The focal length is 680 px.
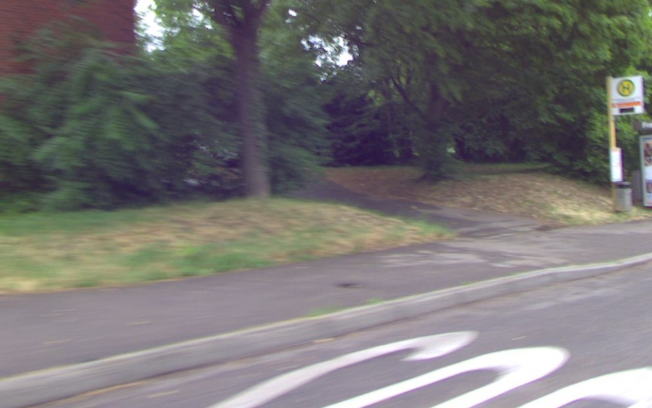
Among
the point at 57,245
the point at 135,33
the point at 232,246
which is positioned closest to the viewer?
the point at 57,245

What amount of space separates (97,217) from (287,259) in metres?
3.18

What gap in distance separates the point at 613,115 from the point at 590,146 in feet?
8.46

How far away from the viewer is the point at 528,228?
48.9 feet

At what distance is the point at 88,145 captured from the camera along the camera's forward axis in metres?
11.8

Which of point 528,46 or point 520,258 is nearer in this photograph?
point 520,258

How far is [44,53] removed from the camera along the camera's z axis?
1351cm

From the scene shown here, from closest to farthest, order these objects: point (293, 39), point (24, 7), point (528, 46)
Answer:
point (24, 7)
point (293, 39)
point (528, 46)

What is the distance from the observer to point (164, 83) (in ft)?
43.0

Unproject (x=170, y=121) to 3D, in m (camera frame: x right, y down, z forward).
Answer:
(-2.97, -1.50, 12.69)

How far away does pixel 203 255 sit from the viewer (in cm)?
921

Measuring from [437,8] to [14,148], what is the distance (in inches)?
388

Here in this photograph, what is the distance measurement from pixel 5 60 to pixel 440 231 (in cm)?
936

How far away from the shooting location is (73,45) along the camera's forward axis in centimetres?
1314

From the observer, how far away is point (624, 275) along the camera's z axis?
953 cm

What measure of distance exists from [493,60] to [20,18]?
13905mm

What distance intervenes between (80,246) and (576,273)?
21.1 feet

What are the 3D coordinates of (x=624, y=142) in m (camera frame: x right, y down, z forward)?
(8.47, -1.73, 20.14)

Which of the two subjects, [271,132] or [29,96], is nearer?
[29,96]

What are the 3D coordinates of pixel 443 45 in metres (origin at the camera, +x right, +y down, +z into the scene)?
(2.59, -3.40, 15.25)

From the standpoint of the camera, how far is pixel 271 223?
11.2 m

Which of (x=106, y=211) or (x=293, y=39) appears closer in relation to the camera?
(x=106, y=211)

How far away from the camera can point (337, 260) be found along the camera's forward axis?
30.6 ft
